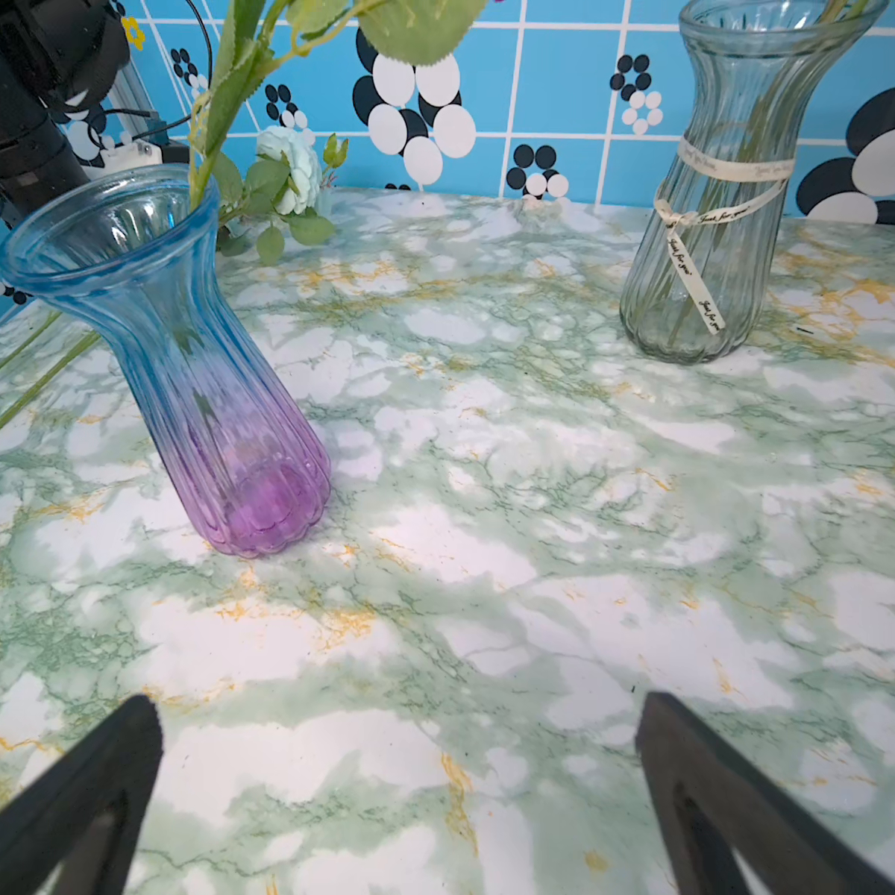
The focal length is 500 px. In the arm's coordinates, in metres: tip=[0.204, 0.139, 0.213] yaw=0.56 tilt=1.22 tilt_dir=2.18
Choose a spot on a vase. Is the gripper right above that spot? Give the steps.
Vase: at (250, 489)
Going straight down, the gripper lands at: (445, 854)
Offset right in the picture ≈ -0.105 m
Offset up in the picture ≈ 0.162 m
Picture right, in the arm's axes = (cos(yaw), sin(yaw)) = (cos(0.56), sin(0.56)) = (0.847, 0.531)
Picture up, in the arm's axes = (-sin(yaw), cos(yaw)) = (-0.531, 0.847)
Move = offset right × picture right + offset up × picture up = -0.105 × (0.847, 0.531) + 0.162 × (-0.531, 0.847) = (-0.175, 0.081) m
Target = tip + move = (0.204, 0.139) + (-0.175, 0.081) = (0.029, 0.220) m
Length of the move = √((-0.175)² + 0.081²) = 0.193 m
Lined up (within 0.02 m)? 0.193 ≥ 0.02, so no
